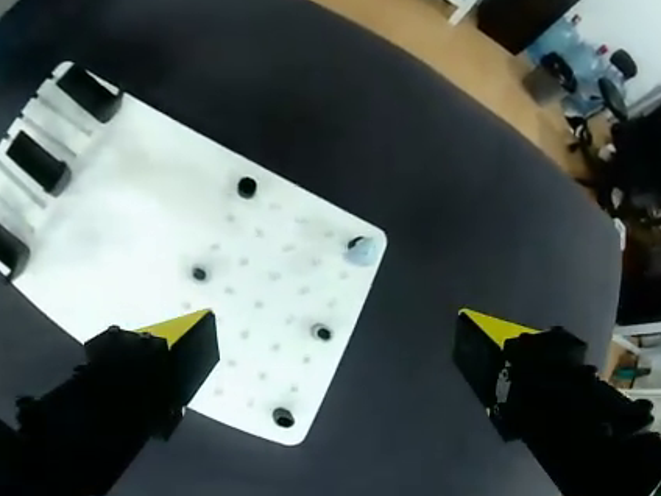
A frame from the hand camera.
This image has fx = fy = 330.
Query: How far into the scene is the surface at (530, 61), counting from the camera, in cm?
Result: 148.0 centimeters
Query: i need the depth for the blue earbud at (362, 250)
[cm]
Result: 20.2 centimeters
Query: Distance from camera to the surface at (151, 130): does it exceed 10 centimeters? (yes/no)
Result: Yes
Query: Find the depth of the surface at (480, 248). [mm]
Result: 256 millimeters
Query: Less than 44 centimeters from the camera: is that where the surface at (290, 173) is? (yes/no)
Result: Yes
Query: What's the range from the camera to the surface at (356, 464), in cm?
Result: 19.9 centimeters
